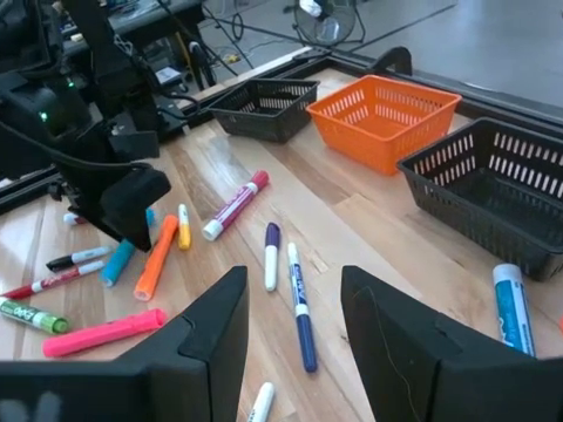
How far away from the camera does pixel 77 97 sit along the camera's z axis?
13.77 inches

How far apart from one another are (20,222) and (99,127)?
1.064 ft

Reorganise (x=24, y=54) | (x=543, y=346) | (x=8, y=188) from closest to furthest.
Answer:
(x=543, y=346) < (x=24, y=54) < (x=8, y=188)

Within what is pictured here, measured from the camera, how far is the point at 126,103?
0.629 metres

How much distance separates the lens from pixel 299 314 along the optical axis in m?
0.315

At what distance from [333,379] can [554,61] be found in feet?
9.091

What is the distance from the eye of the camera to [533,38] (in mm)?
2639

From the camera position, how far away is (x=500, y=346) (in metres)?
0.065

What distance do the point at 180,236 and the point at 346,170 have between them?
21.5 centimetres

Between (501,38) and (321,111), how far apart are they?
2.897 metres

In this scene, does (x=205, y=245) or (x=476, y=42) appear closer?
(x=205, y=245)

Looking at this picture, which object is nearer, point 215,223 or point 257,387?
point 257,387

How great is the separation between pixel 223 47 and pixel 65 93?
4.162 m

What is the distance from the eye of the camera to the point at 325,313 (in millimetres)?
321

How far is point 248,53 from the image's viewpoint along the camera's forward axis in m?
3.774

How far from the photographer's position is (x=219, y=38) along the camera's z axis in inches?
174.42

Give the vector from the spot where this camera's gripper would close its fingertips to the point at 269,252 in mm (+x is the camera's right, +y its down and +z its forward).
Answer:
(-16, 22, 270)

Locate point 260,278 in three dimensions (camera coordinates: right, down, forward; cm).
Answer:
(-2.0, 6.5, 36.9)

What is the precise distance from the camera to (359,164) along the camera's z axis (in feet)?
1.559

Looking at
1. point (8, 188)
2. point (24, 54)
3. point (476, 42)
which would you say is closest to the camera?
point (24, 54)

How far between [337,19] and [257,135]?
126.69 inches

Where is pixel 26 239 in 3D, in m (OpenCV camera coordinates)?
(-0.377, 0.043, 0.538)

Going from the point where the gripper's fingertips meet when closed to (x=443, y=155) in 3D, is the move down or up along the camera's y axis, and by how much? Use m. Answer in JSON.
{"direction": "up", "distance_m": 0.074}

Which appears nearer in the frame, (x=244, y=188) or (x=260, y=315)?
(x=260, y=315)

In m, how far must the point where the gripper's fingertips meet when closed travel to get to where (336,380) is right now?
0.197

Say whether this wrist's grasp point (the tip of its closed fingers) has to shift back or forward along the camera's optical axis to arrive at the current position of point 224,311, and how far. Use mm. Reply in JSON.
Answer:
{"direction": "back", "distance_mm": 33}

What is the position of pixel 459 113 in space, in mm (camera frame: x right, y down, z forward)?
(229, -127, 508)
